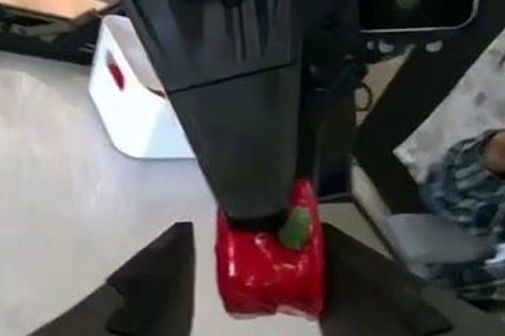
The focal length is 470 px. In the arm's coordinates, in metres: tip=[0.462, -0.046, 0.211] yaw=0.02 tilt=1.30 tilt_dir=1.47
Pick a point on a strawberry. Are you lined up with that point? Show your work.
Strawberry: at (269, 268)
Where the gripper would land if it went straight down: (257, 247)
Error right in the image ≈ -0.003 m
Error up in the image ≈ -0.015 m
Image right, in the arm's axes = (cos(yaw), sin(yaw)) = (cos(0.02), sin(0.02)) = (1.000, 0.020)
Image up, in the arm's axes = (-sin(yaw), cos(yaw)) = (-0.020, 1.000)
Move = error right × image right + error up × image up = -0.003 × (1.000, 0.020) + (-0.015) × (-0.020, 1.000) = (-0.003, -0.015) m
Goal = tip + move = (0.462, -0.046) + (-0.003, -0.015) = (0.459, -0.061) m
Length of the move = √((-0.003)² + (-0.015)²) = 0.015 m
Lined up (within 0.02 m)? 0.015 < 0.02, so yes
